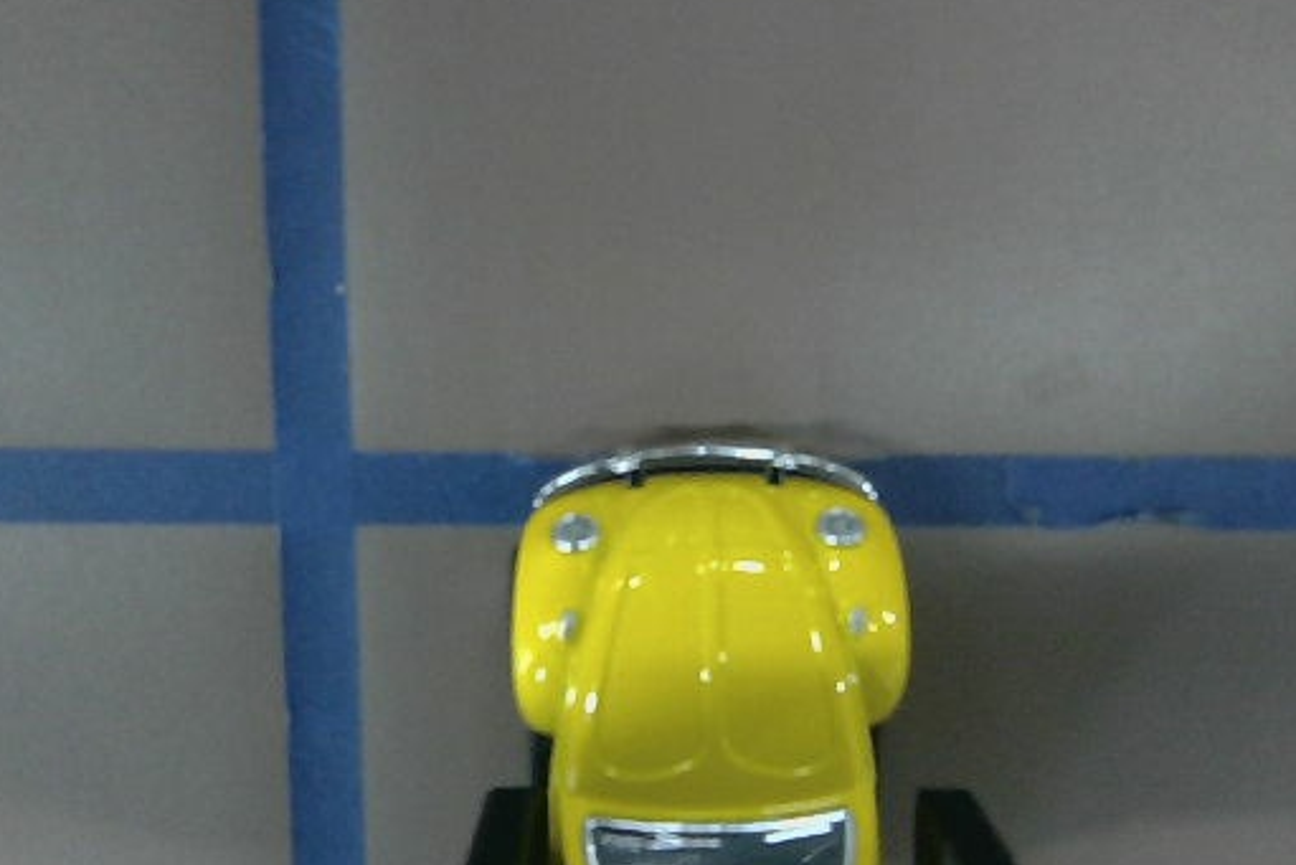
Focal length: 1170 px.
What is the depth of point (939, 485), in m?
0.165
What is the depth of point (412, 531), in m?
0.165
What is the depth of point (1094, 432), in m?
0.164
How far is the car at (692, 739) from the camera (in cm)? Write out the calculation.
True size ~ 3.9 cm
Edges: (546, 739), (873, 739)
Size in the image = 873 - 546 = 327 px
Distance = focal length * true size / size in the image = 1170 * 3.9 / 327 = 14.0 cm
